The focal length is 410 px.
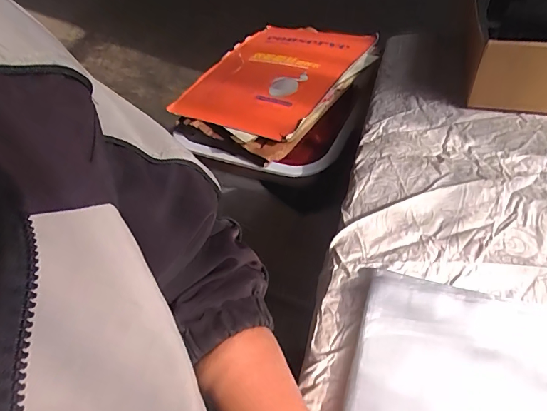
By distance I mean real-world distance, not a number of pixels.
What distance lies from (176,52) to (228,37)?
12.48 inches

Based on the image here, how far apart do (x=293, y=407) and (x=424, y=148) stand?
34.6cm

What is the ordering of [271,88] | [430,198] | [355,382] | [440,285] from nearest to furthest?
[355,382], [440,285], [430,198], [271,88]

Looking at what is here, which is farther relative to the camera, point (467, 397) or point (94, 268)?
point (467, 397)

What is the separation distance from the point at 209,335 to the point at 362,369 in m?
0.129

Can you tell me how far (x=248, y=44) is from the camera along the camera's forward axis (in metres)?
0.776

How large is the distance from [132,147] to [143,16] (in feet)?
4.803

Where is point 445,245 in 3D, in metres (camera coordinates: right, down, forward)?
(0.166, 0.039, 0.393)

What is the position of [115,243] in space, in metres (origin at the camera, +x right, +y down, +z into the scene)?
(-0.074, 0.018, 0.192)

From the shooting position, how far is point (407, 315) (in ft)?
1.135

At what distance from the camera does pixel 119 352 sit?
0.621 feet

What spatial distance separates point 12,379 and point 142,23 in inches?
63.24

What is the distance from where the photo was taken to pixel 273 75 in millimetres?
679

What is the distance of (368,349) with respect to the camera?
0.333 meters

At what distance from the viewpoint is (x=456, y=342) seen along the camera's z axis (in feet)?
1.081

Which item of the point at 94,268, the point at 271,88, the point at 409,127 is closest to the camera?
the point at 94,268

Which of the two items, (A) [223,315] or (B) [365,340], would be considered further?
(B) [365,340]

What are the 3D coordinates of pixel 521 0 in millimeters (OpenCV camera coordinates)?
(373, -309, 614)

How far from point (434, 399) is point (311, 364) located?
98 millimetres

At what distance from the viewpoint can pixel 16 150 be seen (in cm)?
16.4

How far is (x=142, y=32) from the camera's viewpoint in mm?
1506

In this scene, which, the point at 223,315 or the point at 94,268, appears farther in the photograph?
the point at 223,315

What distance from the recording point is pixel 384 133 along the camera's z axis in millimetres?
527
